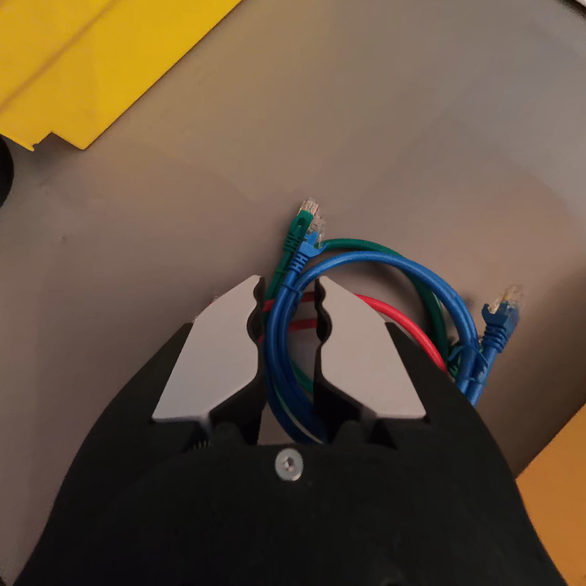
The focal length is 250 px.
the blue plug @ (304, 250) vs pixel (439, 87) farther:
pixel (439, 87)
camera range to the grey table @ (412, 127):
0.174 metres
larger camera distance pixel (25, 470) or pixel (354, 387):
pixel (25, 470)
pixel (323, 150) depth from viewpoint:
0.177 metres
